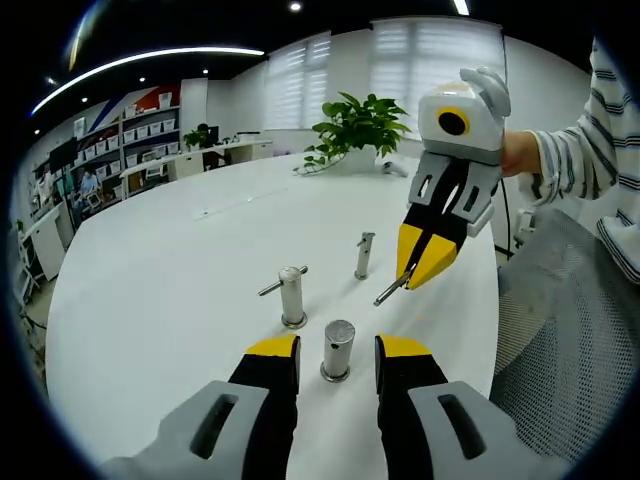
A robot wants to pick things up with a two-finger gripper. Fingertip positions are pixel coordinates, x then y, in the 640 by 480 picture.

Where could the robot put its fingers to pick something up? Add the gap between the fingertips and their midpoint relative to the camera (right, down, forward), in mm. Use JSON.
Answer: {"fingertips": [[309, 350], [363, 357]], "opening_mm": 41, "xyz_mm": [2, 82, 143]}

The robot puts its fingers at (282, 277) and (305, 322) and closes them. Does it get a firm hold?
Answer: Yes

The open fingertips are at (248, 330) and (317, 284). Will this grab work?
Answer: Yes

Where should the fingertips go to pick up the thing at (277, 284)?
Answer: [[272, 295], [305, 308]]

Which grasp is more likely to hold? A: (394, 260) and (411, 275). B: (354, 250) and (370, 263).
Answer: B

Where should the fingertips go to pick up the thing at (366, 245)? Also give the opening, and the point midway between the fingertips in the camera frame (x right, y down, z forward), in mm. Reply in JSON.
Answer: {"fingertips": [[354, 250], [372, 262]], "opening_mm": 33, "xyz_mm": [35, 15, 261]}

